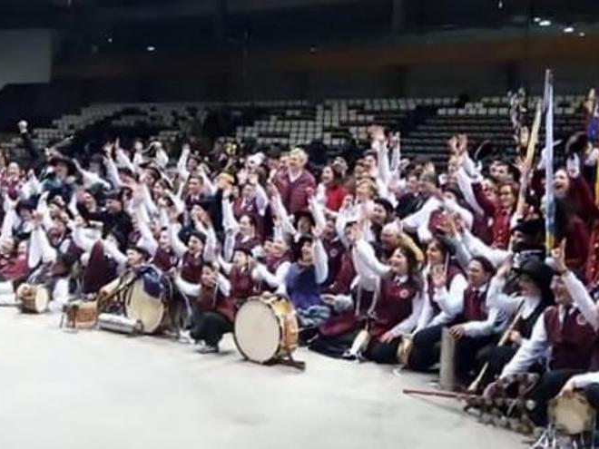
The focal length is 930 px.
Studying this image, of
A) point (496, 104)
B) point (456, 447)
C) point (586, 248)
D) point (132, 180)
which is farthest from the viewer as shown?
point (496, 104)

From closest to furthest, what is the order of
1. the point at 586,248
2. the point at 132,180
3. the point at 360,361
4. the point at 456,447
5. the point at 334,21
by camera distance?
1. the point at 456,447
2. the point at 586,248
3. the point at 360,361
4. the point at 132,180
5. the point at 334,21

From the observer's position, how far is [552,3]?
20493 mm

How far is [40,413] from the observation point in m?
6.01

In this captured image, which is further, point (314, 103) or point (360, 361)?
point (314, 103)

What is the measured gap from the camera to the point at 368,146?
18.3 meters

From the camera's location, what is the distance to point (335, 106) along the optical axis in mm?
23144

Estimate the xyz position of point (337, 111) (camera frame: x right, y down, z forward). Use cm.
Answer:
(91, -276, 2260)

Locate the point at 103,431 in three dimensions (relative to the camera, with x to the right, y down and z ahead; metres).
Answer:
(-1.20, 1.27, 5.66)

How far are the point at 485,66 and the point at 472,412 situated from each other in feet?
53.9

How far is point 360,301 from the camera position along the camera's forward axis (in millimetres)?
8300

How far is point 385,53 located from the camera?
21.8 meters

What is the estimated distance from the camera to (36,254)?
423 inches

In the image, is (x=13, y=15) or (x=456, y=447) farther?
(x=13, y=15)

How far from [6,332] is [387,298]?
3.66m

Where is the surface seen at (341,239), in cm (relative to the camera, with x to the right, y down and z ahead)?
(40, 15, 882)

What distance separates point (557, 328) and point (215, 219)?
569 cm

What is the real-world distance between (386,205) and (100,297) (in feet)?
9.77

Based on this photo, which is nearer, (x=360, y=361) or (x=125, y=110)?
(x=360, y=361)

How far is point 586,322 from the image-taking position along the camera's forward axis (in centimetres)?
579

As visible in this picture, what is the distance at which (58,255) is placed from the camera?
10582 millimetres

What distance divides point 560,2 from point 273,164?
38.0 ft

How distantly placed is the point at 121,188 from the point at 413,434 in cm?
747
